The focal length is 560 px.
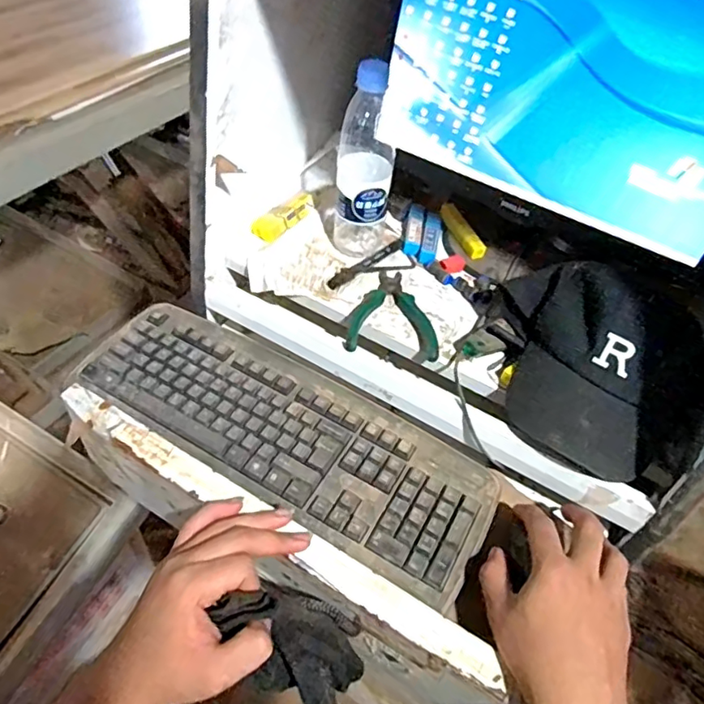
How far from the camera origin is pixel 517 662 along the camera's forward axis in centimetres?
39.9

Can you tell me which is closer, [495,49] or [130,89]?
[495,49]

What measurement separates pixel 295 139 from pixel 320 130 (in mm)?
40

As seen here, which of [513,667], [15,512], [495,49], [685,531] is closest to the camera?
[513,667]

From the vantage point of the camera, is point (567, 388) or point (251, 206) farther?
point (251, 206)

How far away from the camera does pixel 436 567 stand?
48.7 centimetres

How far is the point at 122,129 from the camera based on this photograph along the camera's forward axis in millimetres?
1498

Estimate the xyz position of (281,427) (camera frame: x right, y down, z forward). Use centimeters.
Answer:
(-7.2, 7.7, 56.8)

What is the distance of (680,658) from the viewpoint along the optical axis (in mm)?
1496

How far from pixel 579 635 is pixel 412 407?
10.18 inches

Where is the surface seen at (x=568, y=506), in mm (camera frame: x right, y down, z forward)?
(204, 146, 526)

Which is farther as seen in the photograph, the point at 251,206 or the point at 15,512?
the point at 15,512

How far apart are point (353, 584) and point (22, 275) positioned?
2.218 meters

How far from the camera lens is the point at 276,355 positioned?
0.640 meters

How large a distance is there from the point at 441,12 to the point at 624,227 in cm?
31.2

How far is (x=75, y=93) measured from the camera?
1.428m

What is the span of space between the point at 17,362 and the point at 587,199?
190.4cm

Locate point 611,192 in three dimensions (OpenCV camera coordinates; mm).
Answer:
(290, -178, 622)

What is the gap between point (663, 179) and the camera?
585mm

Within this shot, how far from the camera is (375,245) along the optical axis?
71.3 cm

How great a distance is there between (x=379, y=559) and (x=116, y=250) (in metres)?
2.250

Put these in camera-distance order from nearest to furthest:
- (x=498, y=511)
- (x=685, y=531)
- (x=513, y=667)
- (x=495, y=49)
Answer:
(x=513, y=667) → (x=498, y=511) → (x=495, y=49) → (x=685, y=531)

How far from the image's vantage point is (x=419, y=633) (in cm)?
42.8
